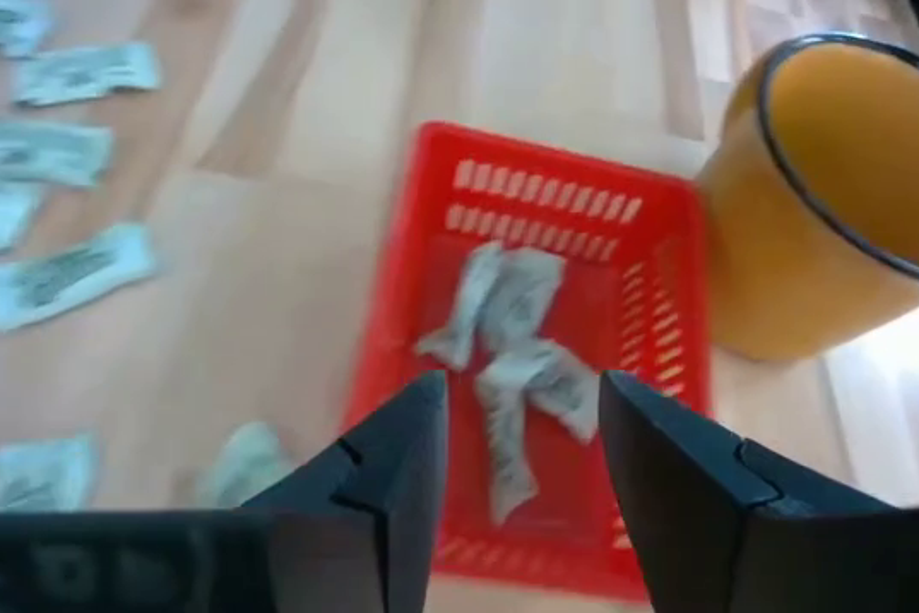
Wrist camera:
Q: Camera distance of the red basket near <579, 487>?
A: 213mm
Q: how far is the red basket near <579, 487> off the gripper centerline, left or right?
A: 27mm right
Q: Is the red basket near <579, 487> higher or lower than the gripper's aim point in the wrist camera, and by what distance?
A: 84mm down
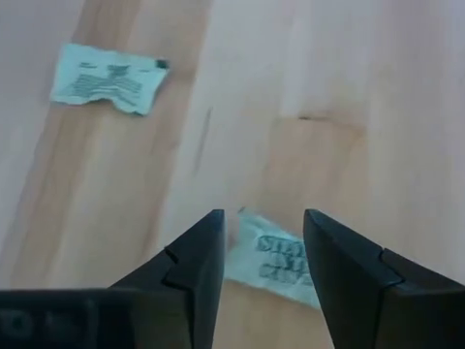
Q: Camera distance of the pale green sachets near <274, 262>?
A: 126mm
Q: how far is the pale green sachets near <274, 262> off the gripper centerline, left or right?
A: 3mm right
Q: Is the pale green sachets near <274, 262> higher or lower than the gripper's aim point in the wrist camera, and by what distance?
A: 22mm down
